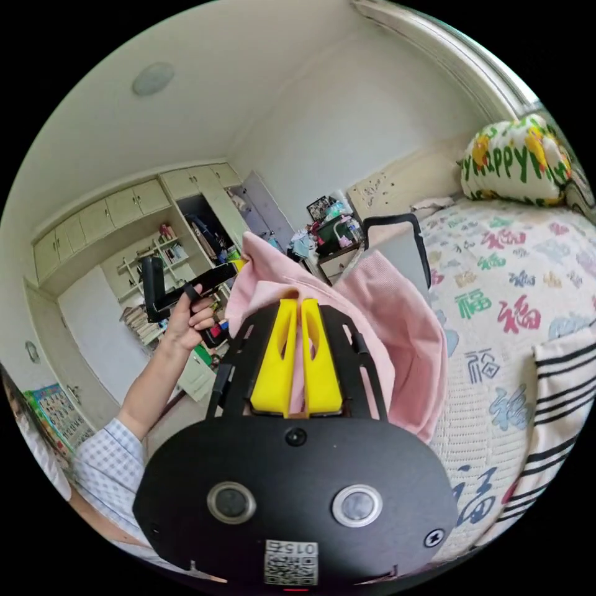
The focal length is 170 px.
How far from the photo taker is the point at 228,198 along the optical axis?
2304 millimetres

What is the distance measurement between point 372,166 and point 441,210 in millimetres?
962

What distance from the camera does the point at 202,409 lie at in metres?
1.489

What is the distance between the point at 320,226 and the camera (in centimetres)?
195.7

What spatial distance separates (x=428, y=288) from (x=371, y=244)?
1040 millimetres

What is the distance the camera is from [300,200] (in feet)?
7.403

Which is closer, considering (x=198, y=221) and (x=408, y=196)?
(x=408, y=196)

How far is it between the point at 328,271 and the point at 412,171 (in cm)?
147.8

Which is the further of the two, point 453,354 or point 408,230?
point 408,230

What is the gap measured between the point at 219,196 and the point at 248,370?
2.921 metres

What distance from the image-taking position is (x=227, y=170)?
2.365 meters

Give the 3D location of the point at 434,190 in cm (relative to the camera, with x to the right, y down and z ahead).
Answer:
(135.6, -110.9, 121.9)

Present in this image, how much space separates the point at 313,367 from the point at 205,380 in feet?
7.275

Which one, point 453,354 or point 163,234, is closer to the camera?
point 453,354

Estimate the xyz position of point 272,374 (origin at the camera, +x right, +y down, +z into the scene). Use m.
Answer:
(-0.011, 0.030, 0.070)

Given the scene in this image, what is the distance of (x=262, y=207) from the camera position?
8.568ft

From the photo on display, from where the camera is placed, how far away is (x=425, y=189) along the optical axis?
4.188 ft

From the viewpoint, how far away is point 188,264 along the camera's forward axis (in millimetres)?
2318

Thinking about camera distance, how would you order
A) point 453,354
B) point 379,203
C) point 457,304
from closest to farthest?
1. point 453,354
2. point 457,304
3. point 379,203

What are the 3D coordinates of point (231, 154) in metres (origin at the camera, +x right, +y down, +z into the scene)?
(-1.201, -2.609, 2.306)

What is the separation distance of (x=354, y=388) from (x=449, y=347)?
0.342 meters

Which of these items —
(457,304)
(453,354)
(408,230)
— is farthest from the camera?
(408,230)

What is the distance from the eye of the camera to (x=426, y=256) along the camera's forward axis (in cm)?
63.4
